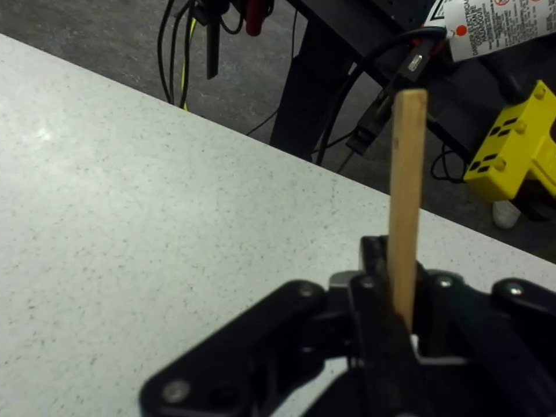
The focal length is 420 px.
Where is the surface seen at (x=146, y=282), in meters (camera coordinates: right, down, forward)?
(-0.083, 0.047, 0.274)

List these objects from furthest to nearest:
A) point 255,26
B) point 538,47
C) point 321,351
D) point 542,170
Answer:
point 255,26
point 538,47
point 542,170
point 321,351

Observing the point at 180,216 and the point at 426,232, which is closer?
the point at 180,216

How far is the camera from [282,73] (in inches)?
52.77

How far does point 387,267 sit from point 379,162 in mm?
1219

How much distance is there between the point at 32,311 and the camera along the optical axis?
0.261 metres

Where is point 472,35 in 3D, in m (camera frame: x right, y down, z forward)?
(0.155, -0.138, 0.331)

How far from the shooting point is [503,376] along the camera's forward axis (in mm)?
80

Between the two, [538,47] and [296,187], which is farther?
[538,47]

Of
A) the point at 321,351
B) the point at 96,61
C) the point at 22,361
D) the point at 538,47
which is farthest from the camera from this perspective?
the point at 96,61

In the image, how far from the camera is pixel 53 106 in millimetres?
299

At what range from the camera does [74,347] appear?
258 mm

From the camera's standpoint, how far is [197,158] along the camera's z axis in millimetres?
303

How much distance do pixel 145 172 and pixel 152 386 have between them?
0.224m

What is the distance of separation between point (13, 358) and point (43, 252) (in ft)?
0.205

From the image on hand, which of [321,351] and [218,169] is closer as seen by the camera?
[321,351]

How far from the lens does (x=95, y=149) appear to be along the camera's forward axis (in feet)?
0.964

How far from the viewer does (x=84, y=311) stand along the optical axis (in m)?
0.264

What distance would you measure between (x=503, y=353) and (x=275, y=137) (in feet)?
2.379

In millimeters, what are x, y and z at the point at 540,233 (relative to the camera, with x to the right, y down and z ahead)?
(847, 80, 1332)

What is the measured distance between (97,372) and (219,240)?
0.106 metres

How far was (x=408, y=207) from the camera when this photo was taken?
0.117m

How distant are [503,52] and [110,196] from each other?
1.068 feet
